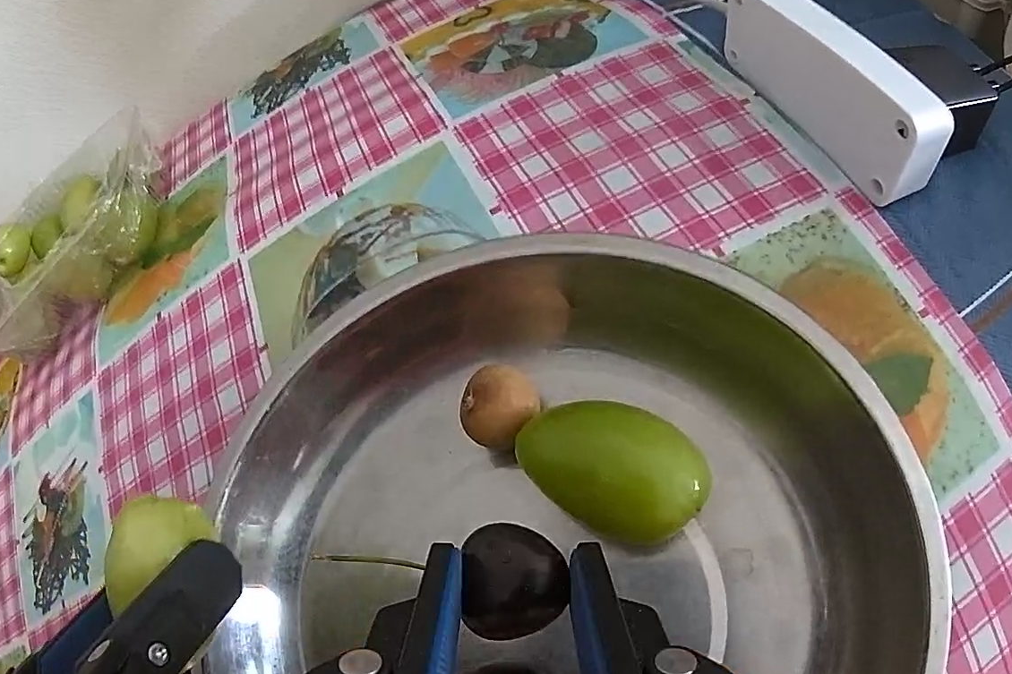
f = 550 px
The smooth oval green fruit @ column 613, row 464 lies at a distance from the steel bowl @ column 807, row 577 of about 3 inches.
The physical length of the smooth oval green fruit @ column 613, row 464 comes to roughly 2 inches.
Looking through the camera, the steel bowl @ column 807, row 577 is about 6 inches away.
